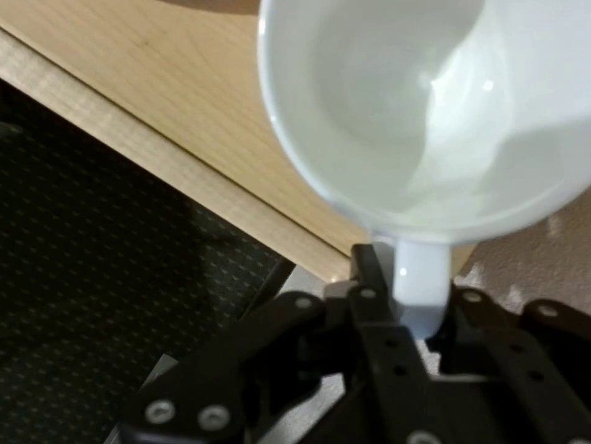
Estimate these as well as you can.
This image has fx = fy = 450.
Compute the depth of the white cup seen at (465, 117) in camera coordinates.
About 15.1 cm.

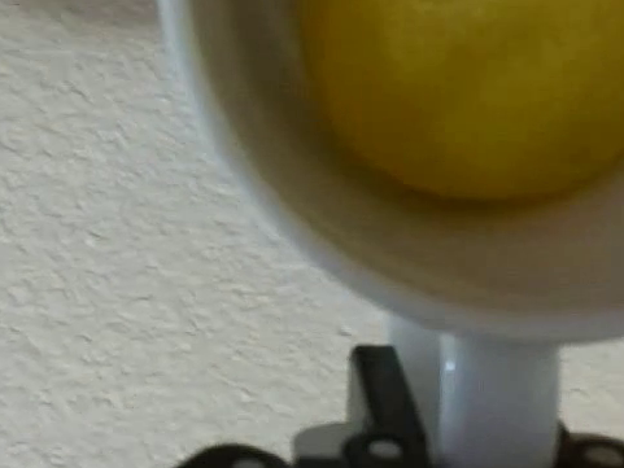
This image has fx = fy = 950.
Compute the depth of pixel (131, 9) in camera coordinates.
About 40.9 cm.

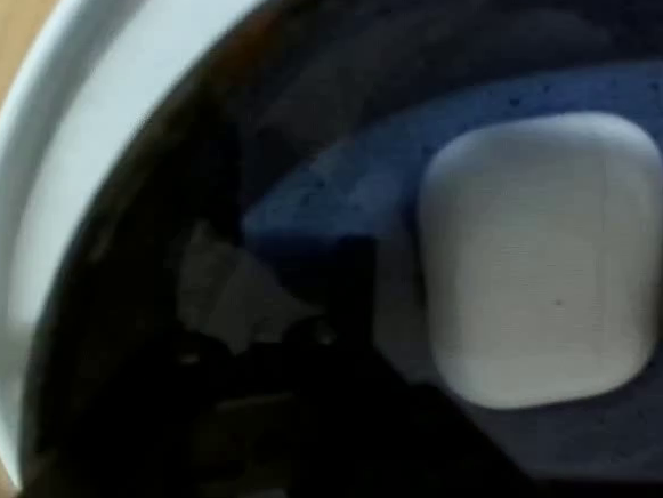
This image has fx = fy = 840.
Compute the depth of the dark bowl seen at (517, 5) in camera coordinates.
About 13.2 cm.

